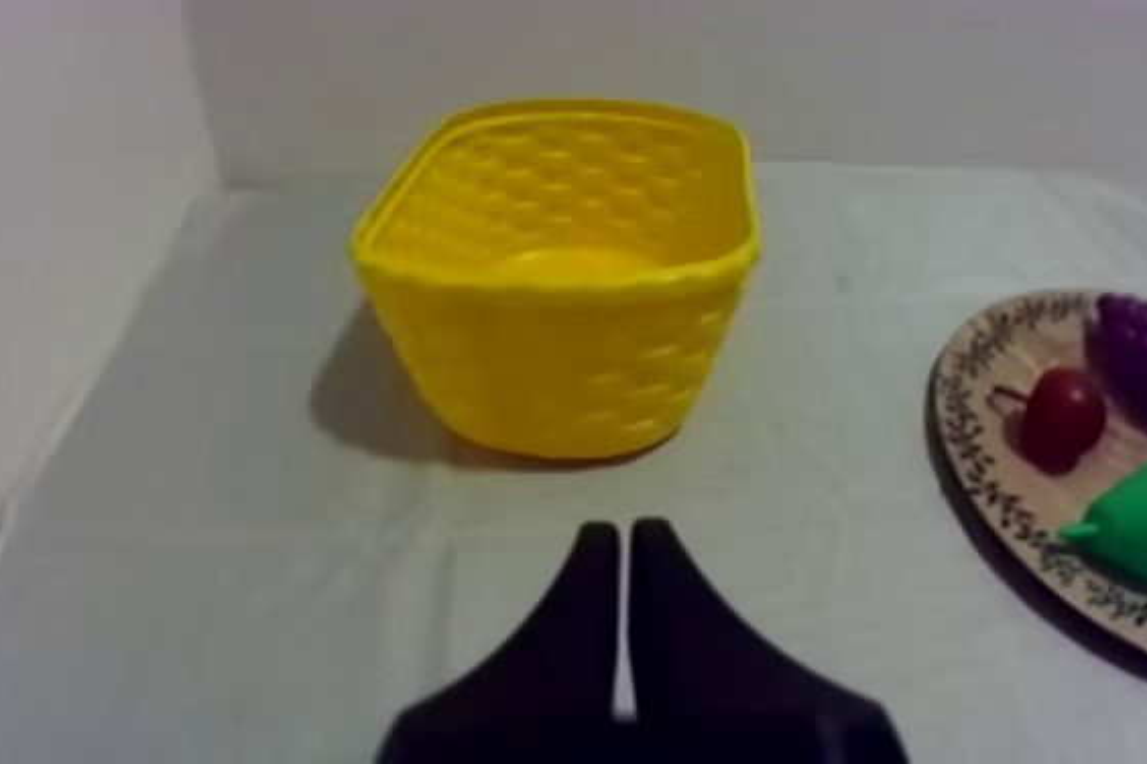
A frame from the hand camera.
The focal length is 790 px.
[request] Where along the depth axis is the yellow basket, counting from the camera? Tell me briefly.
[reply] From where the picture was taken, the yellow basket is about 54.0 cm away.
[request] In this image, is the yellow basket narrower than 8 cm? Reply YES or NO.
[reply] NO
